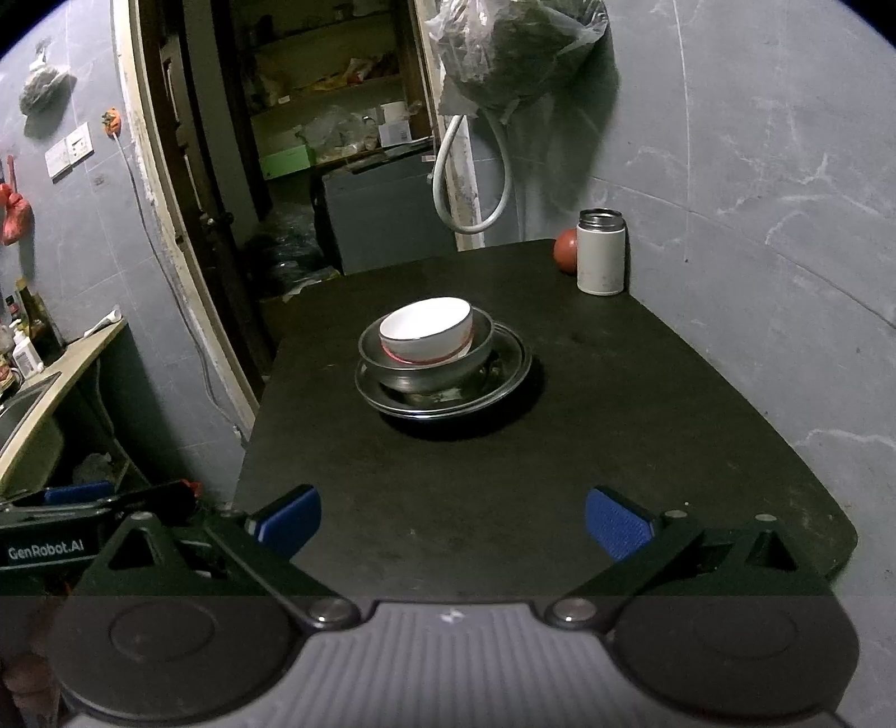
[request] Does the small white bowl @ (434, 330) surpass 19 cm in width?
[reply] no
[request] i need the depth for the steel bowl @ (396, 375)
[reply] 35.3 cm
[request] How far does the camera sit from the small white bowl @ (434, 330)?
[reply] 35.5 cm
